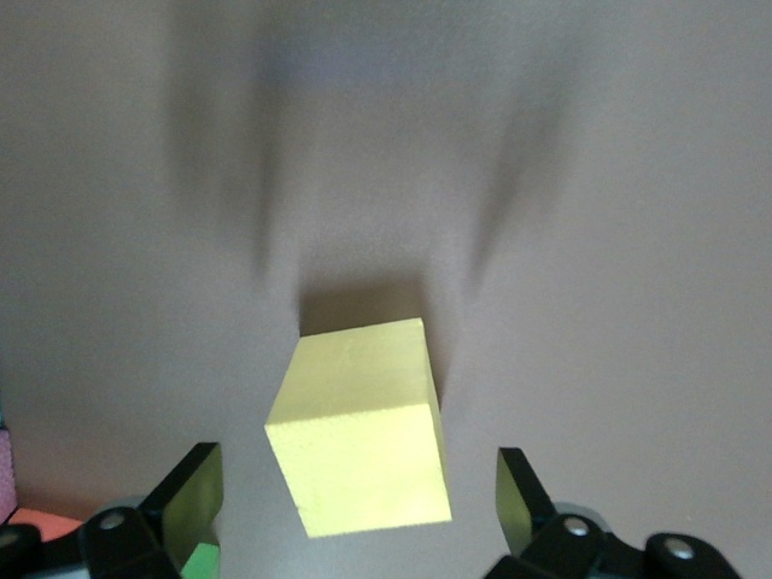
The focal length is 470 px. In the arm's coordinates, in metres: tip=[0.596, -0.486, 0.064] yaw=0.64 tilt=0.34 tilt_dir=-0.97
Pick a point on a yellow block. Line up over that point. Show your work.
Yellow block: at (352, 427)
Spot straight below the gripper: (360, 466)
Offset right in the image ≈ -0.002 m
Offset up in the image ≈ 0.017 m
Image right, in the arm's axes = (cos(yaw), sin(yaw)) = (cos(0.64), sin(0.64)) = (0.802, 0.597)
Image up, in the arm's axes = (-sin(yaw), cos(yaw)) = (-0.597, 0.802)
Move = offset right · image right + offset up · image up = -0.002 · (0.802, 0.597) + 0.017 · (-0.597, 0.802) = (-0.012, 0.012) m
New position = tip + move = (0.596, -0.486) + (-0.012, 0.012) = (0.584, -0.474) m
Length of the move = √((-0.012)² + 0.012²) = 0.017 m
Lined up to begin with (within 0.02 m)? 0.017 < 0.02, so yes
